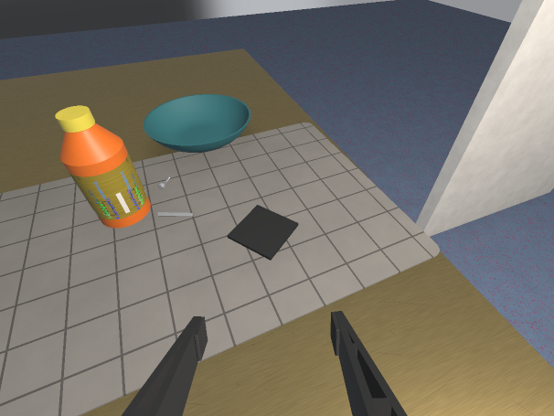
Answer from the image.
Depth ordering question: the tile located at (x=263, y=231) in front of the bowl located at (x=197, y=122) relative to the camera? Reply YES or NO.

YES

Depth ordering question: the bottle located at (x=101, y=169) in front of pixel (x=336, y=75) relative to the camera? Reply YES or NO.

YES

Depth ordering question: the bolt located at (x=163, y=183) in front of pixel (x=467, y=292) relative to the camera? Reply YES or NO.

NO

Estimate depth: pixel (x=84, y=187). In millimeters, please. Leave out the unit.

321

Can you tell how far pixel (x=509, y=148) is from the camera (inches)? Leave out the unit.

41.0

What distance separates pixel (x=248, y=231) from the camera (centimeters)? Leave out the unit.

35.2

